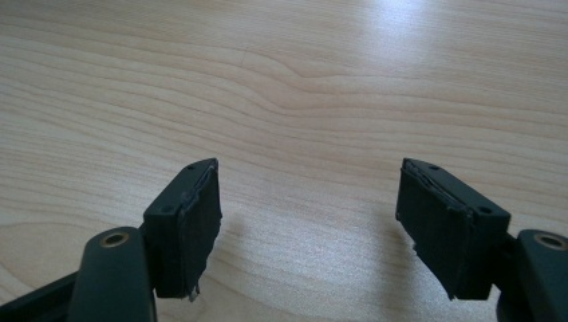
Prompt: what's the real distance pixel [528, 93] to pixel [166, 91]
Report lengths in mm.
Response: 185 mm

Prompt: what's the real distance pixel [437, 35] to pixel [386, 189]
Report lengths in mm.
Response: 110 mm

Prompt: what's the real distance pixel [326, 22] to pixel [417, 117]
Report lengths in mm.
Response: 88 mm

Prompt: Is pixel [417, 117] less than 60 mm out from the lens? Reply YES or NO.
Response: NO

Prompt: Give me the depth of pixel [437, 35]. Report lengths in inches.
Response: 6.7 in

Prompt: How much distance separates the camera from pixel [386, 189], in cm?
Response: 12.0 cm

